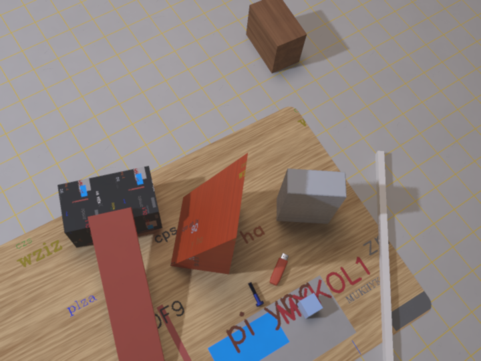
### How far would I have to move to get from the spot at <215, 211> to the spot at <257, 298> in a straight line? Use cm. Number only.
12.4

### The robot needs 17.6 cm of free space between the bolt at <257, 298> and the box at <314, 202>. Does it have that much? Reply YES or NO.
NO

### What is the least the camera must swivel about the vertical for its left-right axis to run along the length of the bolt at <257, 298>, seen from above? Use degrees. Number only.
64

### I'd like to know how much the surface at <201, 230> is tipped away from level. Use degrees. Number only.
65

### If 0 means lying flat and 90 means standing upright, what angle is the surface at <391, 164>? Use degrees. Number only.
0

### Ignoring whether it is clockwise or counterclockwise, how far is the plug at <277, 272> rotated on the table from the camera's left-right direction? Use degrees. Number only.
66

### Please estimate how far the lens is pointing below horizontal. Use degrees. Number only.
67

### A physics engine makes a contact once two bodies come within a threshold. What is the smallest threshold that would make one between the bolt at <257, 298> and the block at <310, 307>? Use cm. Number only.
3.8

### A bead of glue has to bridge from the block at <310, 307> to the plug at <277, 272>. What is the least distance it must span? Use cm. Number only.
3.0

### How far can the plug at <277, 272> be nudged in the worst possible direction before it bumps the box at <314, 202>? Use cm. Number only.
4.1

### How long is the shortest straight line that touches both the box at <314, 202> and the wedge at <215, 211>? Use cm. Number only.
4.7

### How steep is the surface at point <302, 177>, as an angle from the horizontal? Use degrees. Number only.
0

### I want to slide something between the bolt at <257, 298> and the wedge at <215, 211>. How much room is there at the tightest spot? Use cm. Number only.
2.4

